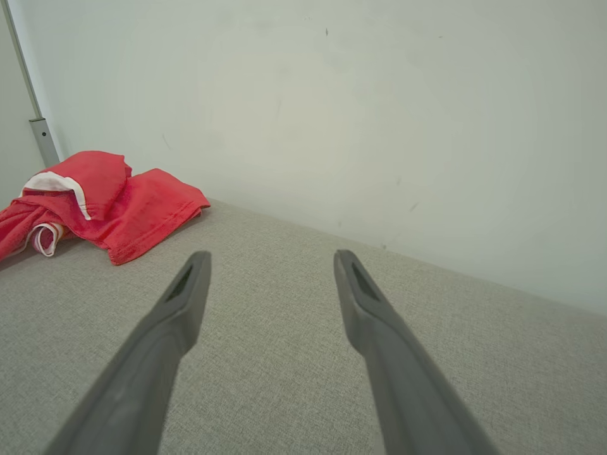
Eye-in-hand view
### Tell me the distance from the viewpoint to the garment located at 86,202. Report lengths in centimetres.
30 centimetres

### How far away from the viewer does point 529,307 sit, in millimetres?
312 millimetres

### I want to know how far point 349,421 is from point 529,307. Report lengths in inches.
9 inches

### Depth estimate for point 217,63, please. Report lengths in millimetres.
550 millimetres

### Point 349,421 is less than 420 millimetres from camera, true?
yes

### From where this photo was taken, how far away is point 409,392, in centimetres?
6 centimetres

